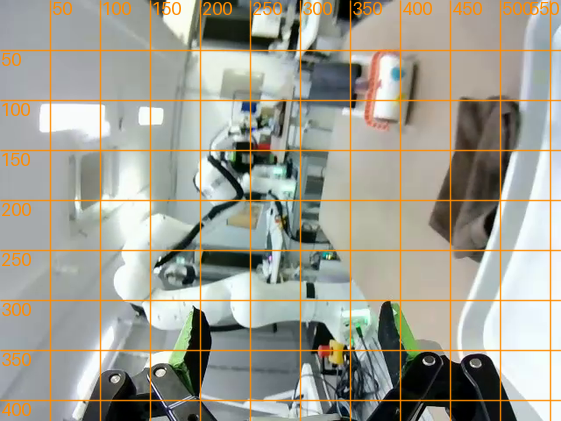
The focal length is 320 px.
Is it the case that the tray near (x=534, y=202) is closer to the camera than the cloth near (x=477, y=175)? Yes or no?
Yes
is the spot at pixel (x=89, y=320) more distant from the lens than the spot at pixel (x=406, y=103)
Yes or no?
Yes
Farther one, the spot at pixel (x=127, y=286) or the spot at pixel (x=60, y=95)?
spot at pixel (x=60, y=95)
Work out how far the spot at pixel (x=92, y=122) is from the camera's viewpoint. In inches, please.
99.4
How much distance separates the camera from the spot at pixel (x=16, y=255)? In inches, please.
62.7
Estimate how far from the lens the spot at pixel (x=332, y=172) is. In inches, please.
36.5
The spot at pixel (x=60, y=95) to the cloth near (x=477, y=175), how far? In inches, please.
104.1
